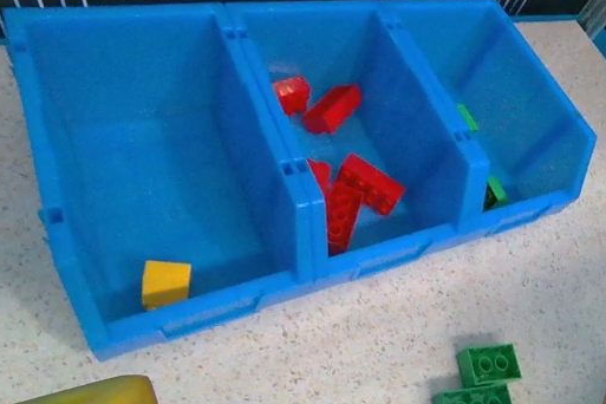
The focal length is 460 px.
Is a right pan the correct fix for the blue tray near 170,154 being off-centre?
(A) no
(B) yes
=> (A) no
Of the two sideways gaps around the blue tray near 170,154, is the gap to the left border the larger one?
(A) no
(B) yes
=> (A) no
